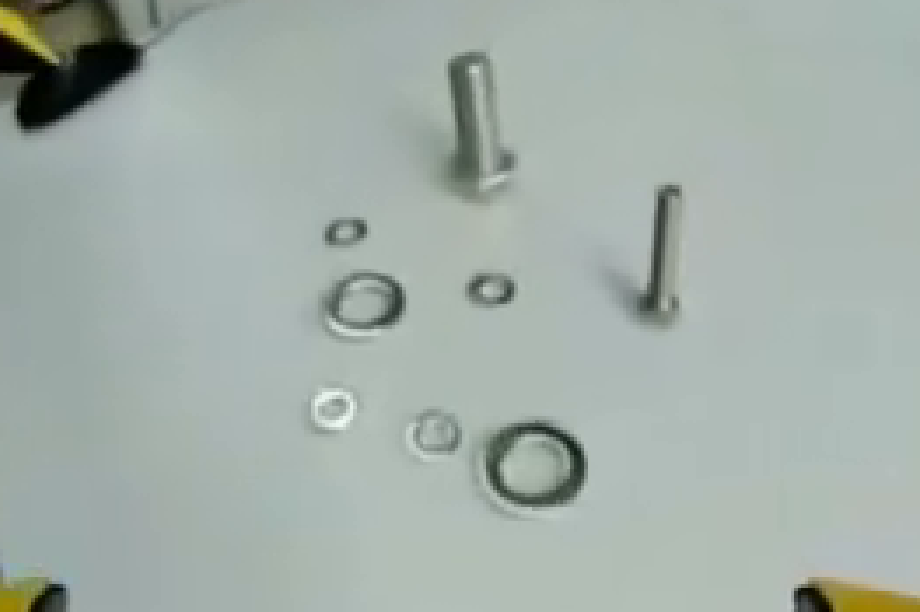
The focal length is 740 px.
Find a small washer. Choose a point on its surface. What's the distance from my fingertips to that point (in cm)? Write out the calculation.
Where the fingertips would meet: at (413, 610), depth ≈ 12.5 cm
Small washer: at (533, 431), depth ≈ 24.3 cm
Ahead = object depth - fingertip depth = 24.3 - 12.5 = 11.8 cm
Right of the fingertips ≈ 4.4 cm
Down from the fingertips ≈ -0.8 cm
Distance = √(ahead² + right² + down²) = √(11.8² + 4.4² + (-0.8)²) = 12.6 cm
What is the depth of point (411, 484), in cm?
23.7
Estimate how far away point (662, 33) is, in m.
0.44
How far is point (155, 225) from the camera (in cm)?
37.6
